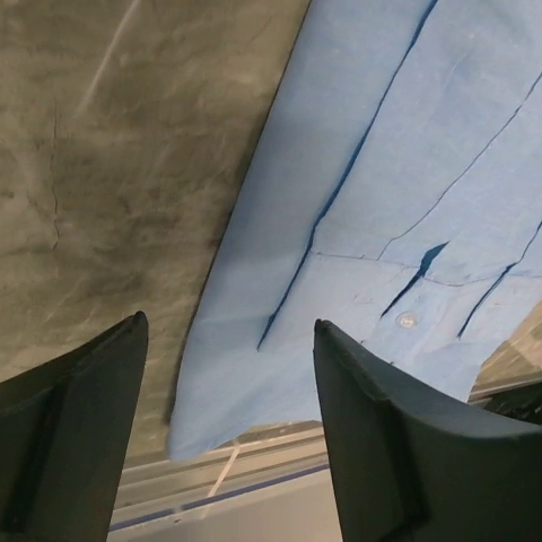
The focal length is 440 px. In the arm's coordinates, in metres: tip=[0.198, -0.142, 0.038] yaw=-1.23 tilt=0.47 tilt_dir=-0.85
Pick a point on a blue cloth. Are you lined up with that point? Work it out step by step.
Blue cloth: pixel (425, 191)
Going straight down, the gripper lands at: (197, 271)
Error right in the picture ~ 0.093 m
Error up in the picture ~ 0.020 m
Picture right, in the arm's axes = (cos(yaw), sin(yaw)) = (cos(-1.23), sin(-1.23)) = (0.334, -0.942)
Picture up, in the arm's axes = (-sin(yaw), cos(yaw)) = (0.942, 0.334)
Move = error right * picture right + error up * picture up = 0.093 * (0.334, -0.942) + 0.020 * (0.942, 0.334) = (0.050, -0.081) m
Target = tip + move = (0.198, -0.142) + (0.050, -0.081) = (0.248, -0.223) m
Length of the move = sqrt(0.050**2 + (-0.081)**2) = 0.095 m
Lined up (within 0.02 m)? 0.095 >= 0.02, so no
